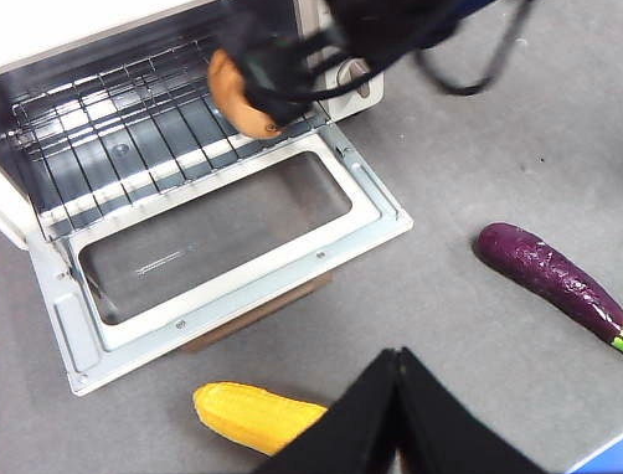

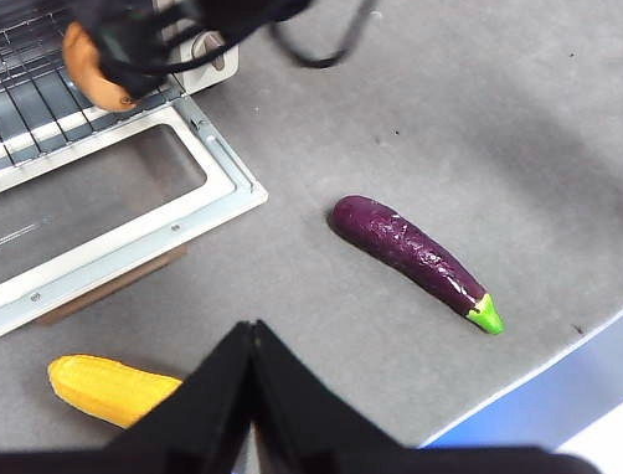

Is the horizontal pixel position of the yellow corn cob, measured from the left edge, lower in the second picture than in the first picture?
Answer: yes
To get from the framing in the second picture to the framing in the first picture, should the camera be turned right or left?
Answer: left
